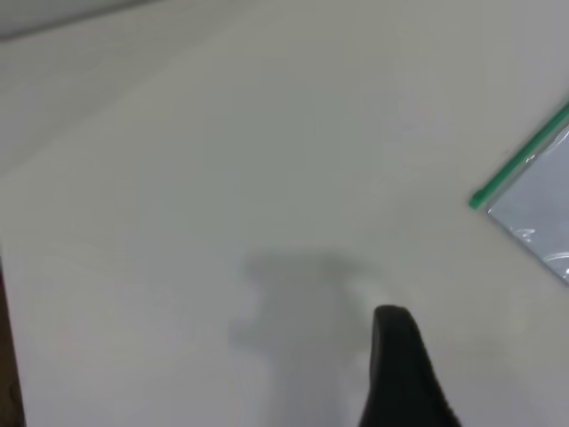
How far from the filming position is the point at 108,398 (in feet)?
1.964

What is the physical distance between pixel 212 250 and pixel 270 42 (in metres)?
0.245

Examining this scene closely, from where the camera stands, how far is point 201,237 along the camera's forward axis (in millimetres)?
608

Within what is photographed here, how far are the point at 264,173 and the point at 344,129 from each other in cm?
10.2

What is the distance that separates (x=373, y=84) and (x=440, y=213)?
161 mm

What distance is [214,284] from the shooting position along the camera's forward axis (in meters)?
0.602

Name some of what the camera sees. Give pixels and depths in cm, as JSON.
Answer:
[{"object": "green zipper", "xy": [516, 165], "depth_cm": 57.7}]

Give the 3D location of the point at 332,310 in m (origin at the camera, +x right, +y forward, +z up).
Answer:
(0.045, 0.587, -0.098)

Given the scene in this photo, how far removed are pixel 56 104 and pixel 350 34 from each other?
0.347 metres

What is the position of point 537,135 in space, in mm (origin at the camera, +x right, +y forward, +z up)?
(258, 576, 88)

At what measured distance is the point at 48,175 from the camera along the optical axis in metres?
0.630

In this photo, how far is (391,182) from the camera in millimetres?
593

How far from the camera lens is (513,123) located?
1.912ft

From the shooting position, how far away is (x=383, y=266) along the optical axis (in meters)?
0.586

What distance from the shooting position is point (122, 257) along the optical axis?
2.013 ft
